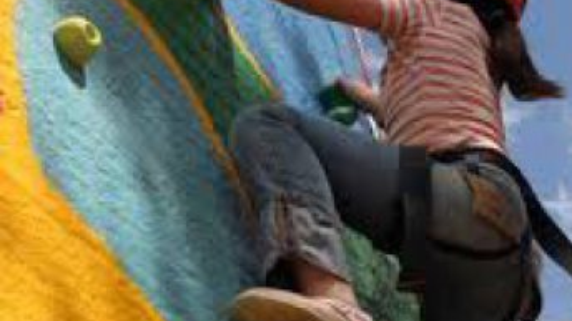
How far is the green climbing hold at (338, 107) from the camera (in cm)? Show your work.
Opposite edges: (321, 89), (354, 123)
True span ≈ 10.7 cm
Span in the image = √((354 - 321)² + (123 - 89)²) = 47 px
Focal length ≈ 1280 px
Depth = focal length × true span / span in the image = 1280 × 10.7 / 47 = 291.4 cm
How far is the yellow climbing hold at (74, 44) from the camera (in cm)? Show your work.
Opposite edges: (58, 22), (93, 56)
True span ≈ 6.6 cm
Span in the image = √((93 - 58)² + (56 - 22)²) = 49 px
Depth = focal length × true span / span in the image = 1280 × 6.6 / 49 = 172.4 cm
